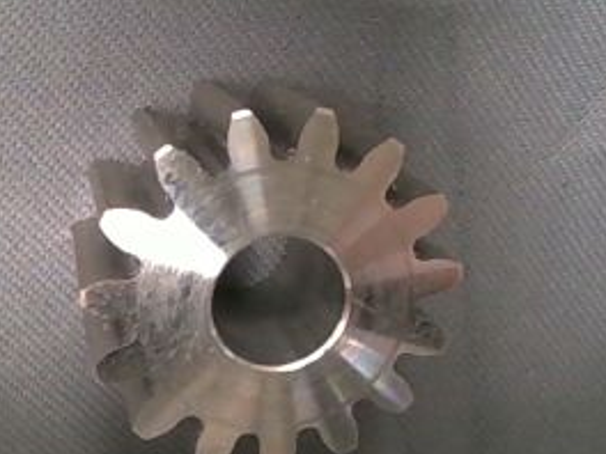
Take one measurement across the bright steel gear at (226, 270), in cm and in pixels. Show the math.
Physical size ≈ 4.1 cm
Edge pixels: (96, 208), (405, 355)
Size in pixels = sqrt((405 - 96)^2 + (355 - 208)^2) = 342 px
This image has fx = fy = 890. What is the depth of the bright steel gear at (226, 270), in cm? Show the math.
Distance = focal length * physical size / size in pixels = 890 * 4.1 / 342 = 10.7 cm
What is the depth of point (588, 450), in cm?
14.9
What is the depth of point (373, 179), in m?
0.101
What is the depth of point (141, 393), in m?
0.106
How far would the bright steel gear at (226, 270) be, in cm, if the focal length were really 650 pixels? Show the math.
Distance = focal length * physical size / size in pixels = 650 * 4.1 / 342 = 7.8 cm
